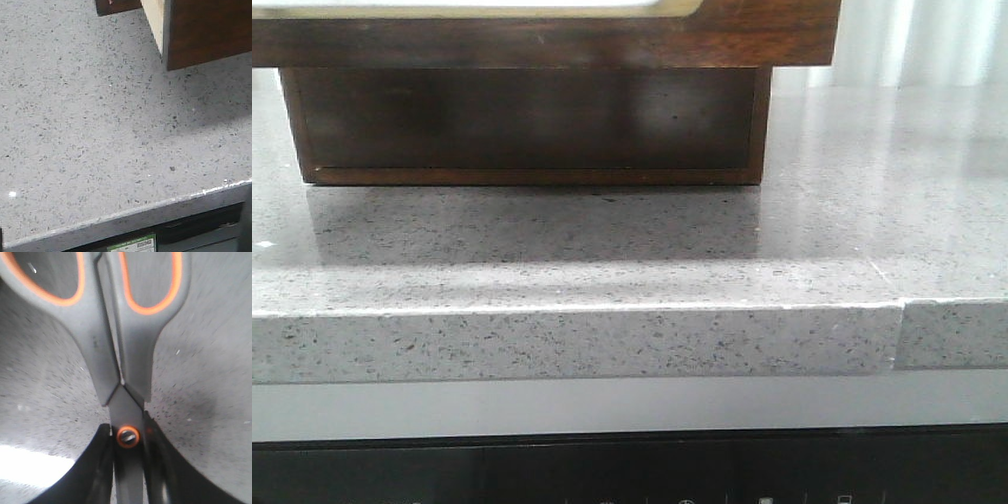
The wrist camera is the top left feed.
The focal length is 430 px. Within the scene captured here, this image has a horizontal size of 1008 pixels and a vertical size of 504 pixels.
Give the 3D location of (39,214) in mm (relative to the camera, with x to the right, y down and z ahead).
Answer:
(-59, 60, 292)

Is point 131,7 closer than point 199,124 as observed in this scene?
No

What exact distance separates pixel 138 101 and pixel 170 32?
147 millimetres

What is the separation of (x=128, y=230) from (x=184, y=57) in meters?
0.152

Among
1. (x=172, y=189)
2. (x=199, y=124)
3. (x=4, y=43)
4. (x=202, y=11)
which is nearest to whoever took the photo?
(x=202, y=11)

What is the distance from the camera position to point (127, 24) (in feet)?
1.232

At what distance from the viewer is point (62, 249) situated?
305mm

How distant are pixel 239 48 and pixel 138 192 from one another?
12.9 centimetres

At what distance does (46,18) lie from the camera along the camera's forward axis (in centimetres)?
38.7

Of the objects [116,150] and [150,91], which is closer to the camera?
[116,150]

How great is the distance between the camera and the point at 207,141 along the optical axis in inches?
12.26

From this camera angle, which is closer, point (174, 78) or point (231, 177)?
point (231, 177)

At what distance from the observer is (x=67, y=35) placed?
1.231 ft

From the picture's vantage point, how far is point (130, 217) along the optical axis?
29.3cm

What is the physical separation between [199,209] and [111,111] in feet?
0.321

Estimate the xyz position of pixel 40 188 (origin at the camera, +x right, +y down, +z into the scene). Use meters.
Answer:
(-0.060, 0.044, 0.302)

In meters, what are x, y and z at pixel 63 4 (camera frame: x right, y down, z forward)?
(-0.058, -0.111, 0.395)

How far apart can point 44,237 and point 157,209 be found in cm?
7.8

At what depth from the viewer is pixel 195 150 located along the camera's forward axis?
30.8cm

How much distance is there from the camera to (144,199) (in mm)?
292

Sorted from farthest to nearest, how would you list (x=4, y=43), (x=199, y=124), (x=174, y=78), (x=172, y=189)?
(x=4, y=43)
(x=174, y=78)
(x=199, y=124)
(x=172, y=189)

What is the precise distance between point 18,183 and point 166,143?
0.110m

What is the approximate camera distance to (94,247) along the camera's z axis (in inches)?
12.53
